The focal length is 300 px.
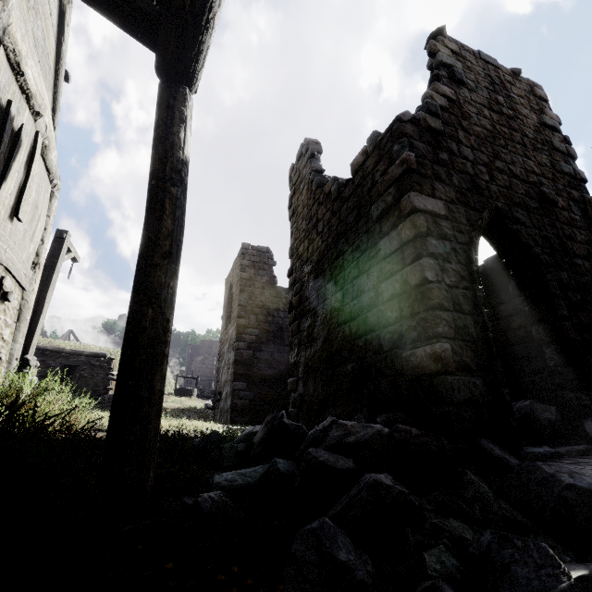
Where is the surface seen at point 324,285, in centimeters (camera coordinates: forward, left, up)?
(767, -73, 28)

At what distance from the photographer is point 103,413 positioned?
23.3ft

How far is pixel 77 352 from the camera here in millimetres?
15383

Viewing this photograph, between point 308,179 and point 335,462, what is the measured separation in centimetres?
908

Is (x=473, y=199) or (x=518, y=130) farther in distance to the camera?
(x=518, y=130)

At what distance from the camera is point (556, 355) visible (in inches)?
198

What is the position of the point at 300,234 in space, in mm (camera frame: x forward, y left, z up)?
(9984, -140, 2075)

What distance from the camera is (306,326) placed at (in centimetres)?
840

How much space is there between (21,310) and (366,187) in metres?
7.70

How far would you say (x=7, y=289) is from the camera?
16.7 feet

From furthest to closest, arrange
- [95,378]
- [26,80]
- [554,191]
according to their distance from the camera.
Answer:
[95,378]
[554,191]
[26,80]

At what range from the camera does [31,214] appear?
569cm

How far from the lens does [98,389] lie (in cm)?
1493

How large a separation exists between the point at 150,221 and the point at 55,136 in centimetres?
567

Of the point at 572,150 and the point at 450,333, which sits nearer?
the point at 450,333

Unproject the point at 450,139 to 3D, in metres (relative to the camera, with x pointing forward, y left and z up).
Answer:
(5.95, -3.11, 3.15)

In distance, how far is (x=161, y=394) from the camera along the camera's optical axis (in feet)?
9.41

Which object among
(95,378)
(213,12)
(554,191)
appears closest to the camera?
(213,12)

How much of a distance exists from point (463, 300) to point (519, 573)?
339 cm

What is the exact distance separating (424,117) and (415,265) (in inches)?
129

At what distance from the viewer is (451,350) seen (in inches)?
158

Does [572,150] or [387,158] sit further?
[572,150]

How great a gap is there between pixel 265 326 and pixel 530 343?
39.5 feet
